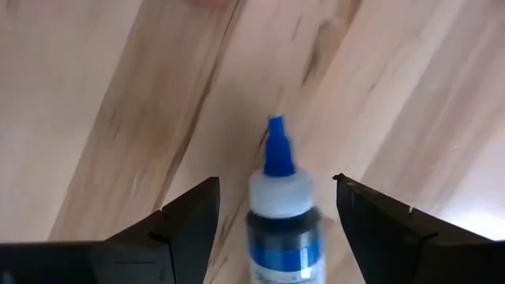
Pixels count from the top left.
How close are the fingertips to the blue-capped bottle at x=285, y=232, distance-wise?
Answer: Around 1.9 cm.
